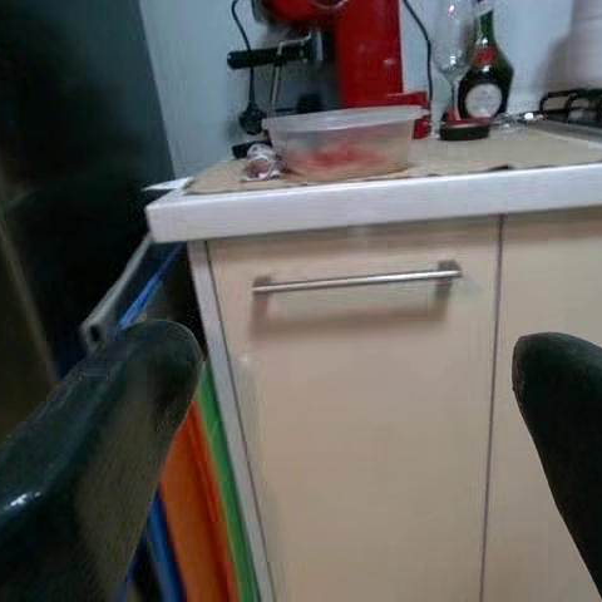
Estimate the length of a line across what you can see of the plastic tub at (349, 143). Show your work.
Real size ≈ 13.5 cm
Endpoints: (278, 152), (411, 137)
Apparent size = sqrt((411 - 278)^2 + (152 - 137)^2) = 134 px
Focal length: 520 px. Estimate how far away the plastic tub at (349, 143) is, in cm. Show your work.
Depth = focal length * real size / apparent size = 520 * 13.5 / 134 = 52.4 cm
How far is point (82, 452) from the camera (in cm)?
6.1
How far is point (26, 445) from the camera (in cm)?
6.1
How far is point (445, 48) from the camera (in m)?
0.849
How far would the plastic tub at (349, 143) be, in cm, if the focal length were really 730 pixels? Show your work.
Depth = focal length * real size / apparent size = 730 * 13.5 / 134 = 73.5 cm
